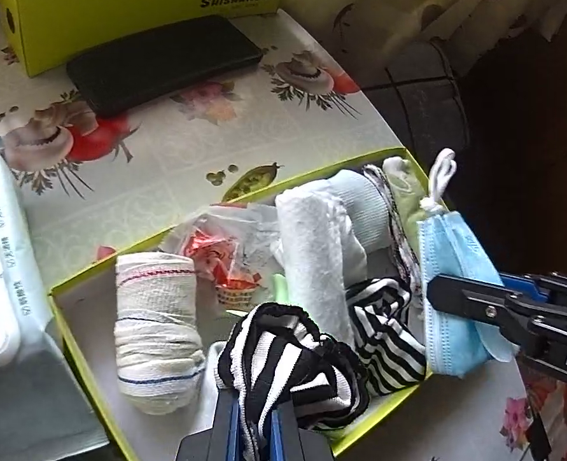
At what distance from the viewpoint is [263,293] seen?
22.4 centimetres

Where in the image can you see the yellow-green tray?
(86, 346)

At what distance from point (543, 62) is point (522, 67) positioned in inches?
2.32

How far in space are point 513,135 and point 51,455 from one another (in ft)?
3.355

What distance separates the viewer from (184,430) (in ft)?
0.637

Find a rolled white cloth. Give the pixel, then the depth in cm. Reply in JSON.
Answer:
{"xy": [159, 330], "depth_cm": 17.5}

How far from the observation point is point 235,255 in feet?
0.702

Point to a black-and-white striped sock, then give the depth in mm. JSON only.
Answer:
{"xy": [284, 365], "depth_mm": 114}

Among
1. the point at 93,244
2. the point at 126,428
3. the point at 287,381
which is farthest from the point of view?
the point at 93,244

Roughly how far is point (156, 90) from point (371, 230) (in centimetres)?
19.6

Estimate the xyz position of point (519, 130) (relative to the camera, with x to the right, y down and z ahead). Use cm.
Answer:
(57.0, -26.7, 80.7)

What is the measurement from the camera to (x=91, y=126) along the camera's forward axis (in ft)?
0.859

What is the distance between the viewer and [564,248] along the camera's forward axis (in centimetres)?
80.4

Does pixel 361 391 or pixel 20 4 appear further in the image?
pixel 20 4

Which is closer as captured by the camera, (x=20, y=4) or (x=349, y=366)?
(x=349, y=366)

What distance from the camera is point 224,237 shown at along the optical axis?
0.215 meters

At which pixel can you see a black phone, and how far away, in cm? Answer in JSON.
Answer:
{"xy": [162, 62], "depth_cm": 30.1}

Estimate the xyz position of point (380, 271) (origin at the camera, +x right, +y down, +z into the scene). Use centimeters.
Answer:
(7.3, 2.9, 28.7)

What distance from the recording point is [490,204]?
930 millimetres

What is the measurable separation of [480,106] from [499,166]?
158mm

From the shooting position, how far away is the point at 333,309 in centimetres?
19.9
